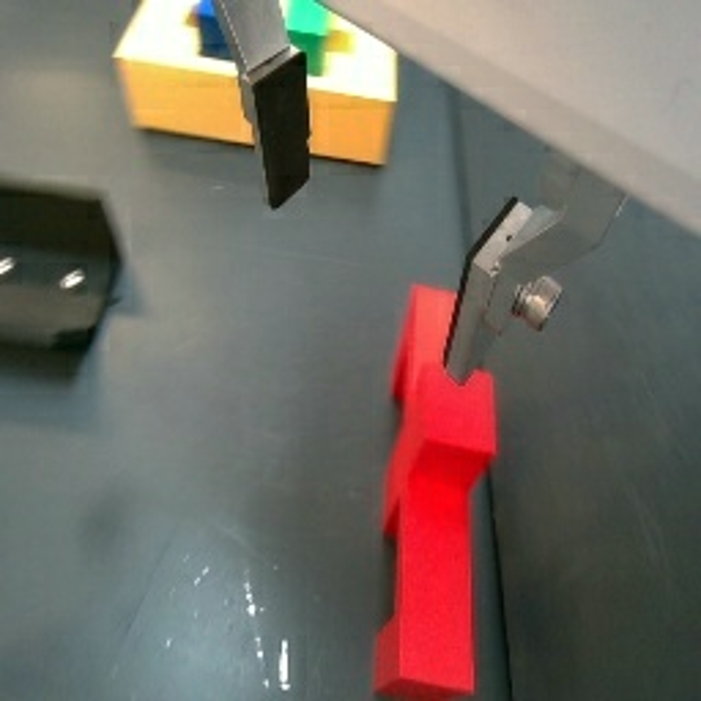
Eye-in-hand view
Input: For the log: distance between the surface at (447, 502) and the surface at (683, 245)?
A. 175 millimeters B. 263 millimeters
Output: A
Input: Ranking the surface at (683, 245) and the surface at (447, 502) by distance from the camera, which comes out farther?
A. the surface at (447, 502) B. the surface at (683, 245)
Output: B
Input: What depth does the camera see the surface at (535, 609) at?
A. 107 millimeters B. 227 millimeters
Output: B
